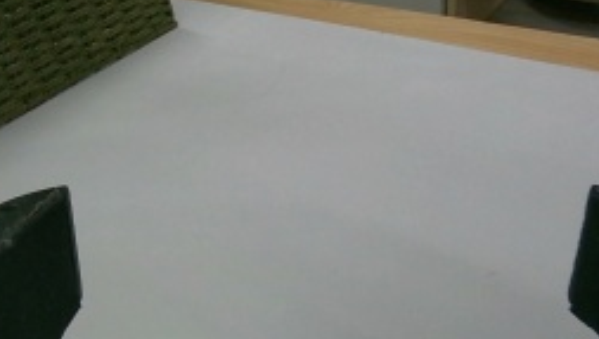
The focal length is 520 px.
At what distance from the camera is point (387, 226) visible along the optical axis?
298 mm

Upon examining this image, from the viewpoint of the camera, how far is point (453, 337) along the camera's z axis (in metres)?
0.240

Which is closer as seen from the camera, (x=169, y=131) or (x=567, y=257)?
(x=567, y=257)

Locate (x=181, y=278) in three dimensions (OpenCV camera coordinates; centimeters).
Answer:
(-6.6, 6.1, 28.5)

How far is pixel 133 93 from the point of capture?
0.457 metres

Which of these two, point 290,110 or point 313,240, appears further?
point 290,110

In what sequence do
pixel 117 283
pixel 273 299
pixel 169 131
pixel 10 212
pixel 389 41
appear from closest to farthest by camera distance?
pixel 10 212 < pixel 273 299 < pixel 117 283 < pixel 169 131 < pixel 389 41

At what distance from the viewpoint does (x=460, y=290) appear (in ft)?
0.852

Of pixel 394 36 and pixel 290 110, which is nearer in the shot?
pixel 290 110

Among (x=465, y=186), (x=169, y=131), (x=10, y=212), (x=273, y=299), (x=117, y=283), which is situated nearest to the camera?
(x=10, y=212)

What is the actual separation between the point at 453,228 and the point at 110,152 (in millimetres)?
255

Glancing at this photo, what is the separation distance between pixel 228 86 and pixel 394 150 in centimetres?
16.9

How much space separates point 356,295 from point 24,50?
1.175 ft

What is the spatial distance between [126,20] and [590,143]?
1.376ft

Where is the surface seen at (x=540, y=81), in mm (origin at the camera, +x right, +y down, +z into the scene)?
(181, -66, 393)

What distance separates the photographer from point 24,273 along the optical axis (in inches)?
2.93

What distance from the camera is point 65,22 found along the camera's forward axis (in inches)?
18.01

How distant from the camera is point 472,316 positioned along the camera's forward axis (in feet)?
0.812

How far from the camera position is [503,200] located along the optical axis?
0.997 ft

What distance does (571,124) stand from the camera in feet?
1.146

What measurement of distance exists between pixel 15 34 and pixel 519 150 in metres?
0.405

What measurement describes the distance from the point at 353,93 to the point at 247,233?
0.536ft

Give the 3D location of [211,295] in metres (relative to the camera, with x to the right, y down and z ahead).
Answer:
(-0.047, 0.067, 0.274)
